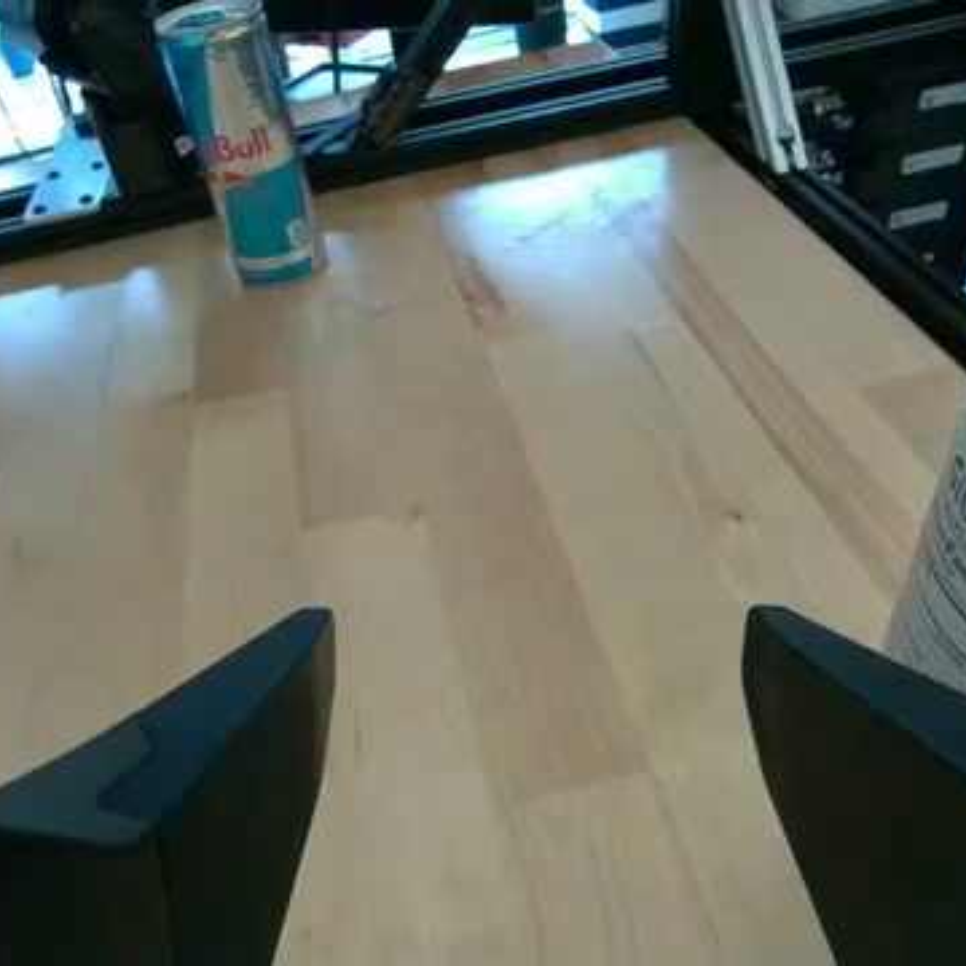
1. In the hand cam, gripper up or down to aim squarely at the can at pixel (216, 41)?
Up
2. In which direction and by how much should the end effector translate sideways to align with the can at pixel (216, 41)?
Left 11.8 centimetres
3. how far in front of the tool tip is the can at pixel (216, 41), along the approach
~34.5 centimetres
